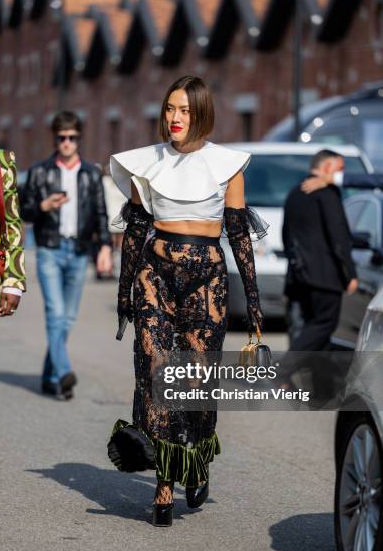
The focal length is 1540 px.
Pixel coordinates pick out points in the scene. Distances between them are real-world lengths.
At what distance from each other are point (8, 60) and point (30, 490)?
2462 inches

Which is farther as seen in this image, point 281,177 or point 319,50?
point 319,50

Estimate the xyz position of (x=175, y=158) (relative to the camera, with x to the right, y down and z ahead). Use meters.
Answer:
(-0.07, -0.51, 6.63)

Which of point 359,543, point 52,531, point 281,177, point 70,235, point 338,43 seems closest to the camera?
point 359,543

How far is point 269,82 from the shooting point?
43.0 metres

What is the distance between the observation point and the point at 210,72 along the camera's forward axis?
47046mm

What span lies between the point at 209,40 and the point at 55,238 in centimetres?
3569

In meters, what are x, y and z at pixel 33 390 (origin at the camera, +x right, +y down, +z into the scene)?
(-1.17, 0.85, 11.40)

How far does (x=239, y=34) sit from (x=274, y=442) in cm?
3688

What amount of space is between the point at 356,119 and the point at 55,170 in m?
15.0

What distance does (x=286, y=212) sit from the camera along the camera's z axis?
11.1 metres

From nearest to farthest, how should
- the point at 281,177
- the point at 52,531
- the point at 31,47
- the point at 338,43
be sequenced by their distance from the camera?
1. the point at 52,531
2. the point at 281,177
3. the point at 338,43
4. the point at 31,47

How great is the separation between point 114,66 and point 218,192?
160 feet

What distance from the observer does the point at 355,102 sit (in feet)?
84.8

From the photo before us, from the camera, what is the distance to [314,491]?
24.8ft

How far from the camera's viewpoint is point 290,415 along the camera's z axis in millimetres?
10623

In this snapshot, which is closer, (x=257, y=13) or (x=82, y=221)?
(x=82, y=221)

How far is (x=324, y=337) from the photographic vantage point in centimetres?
1097

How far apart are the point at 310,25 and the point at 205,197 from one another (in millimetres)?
34131

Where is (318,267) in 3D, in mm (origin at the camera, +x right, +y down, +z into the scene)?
(892, -56, 10805)

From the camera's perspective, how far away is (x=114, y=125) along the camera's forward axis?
2195 inches

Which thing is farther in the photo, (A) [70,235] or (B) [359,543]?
(A) [70,235]

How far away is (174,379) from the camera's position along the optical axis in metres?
6.53
